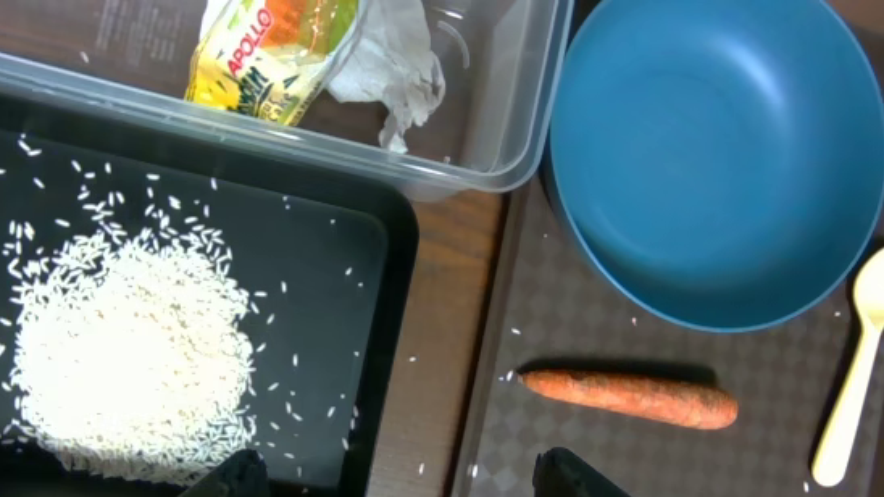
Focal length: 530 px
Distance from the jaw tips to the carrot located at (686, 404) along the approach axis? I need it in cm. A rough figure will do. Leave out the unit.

17

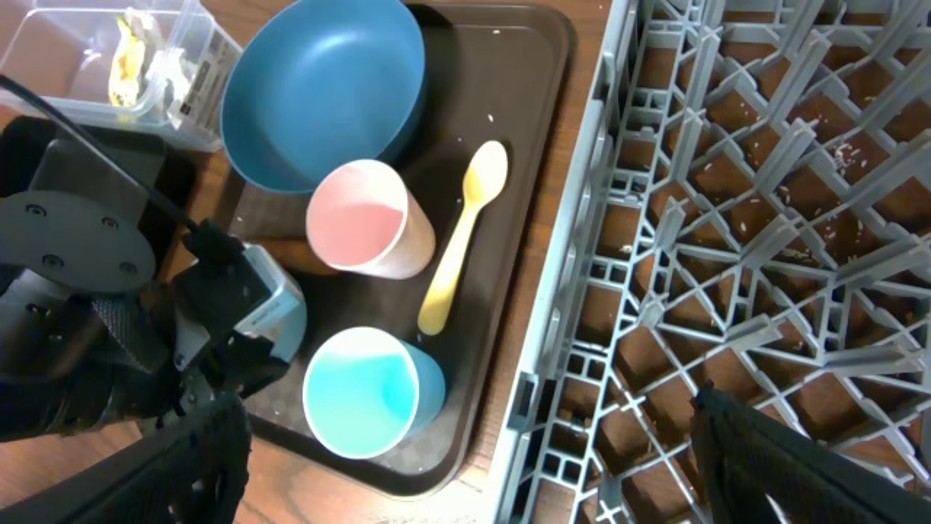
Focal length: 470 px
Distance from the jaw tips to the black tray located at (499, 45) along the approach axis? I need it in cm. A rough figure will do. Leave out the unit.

38

